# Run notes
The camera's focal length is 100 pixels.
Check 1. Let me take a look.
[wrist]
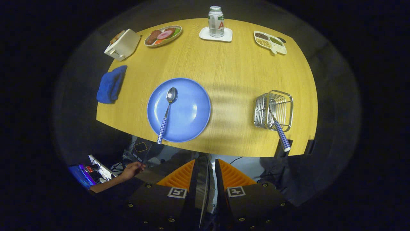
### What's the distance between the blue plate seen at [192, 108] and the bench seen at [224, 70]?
7.2 inches

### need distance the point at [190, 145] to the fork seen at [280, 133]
9.9 inches

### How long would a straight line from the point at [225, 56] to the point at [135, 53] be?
19.4 inches

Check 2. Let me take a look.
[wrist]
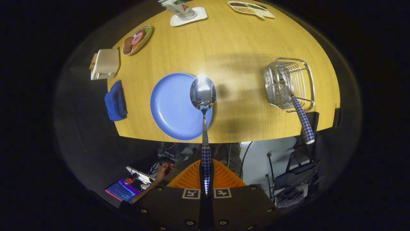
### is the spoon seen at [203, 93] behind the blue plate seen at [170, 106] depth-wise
nope

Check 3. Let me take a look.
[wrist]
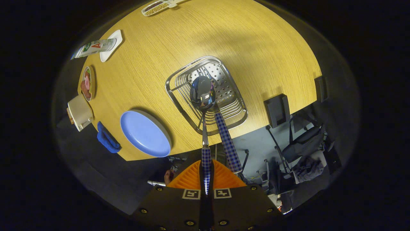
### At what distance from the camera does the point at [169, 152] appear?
12.1 inches

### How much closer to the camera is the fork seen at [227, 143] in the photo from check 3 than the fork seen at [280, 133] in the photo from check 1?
1.2 inches

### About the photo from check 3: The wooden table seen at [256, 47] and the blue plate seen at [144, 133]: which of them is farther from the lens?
the blue plate

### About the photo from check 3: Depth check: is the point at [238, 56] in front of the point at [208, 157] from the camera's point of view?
nope

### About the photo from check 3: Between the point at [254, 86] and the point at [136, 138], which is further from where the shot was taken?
the point at [136, 138]

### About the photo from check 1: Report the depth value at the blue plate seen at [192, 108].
12.3 inches

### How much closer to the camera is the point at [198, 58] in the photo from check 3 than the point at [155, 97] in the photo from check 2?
4.5 inches

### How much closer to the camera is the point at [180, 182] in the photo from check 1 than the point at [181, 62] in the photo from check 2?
6.9 inches

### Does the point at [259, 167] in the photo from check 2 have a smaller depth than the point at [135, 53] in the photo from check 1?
nope

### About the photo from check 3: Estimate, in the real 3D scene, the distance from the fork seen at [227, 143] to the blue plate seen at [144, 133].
12.2 inches

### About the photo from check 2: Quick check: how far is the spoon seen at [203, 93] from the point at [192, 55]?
7.4 inches

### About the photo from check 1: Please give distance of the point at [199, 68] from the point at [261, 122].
10.9 inches

